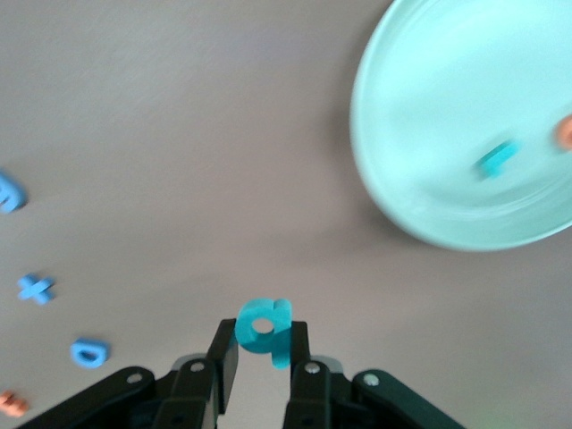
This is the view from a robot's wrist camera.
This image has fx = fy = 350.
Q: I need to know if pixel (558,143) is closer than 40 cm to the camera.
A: Yes
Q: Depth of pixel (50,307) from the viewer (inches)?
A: 12.7 in
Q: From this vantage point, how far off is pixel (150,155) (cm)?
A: 26.5 cm
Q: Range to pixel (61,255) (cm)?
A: 30.2 cm
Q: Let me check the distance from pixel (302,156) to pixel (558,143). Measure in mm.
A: 183 mm
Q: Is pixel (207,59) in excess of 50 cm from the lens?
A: No
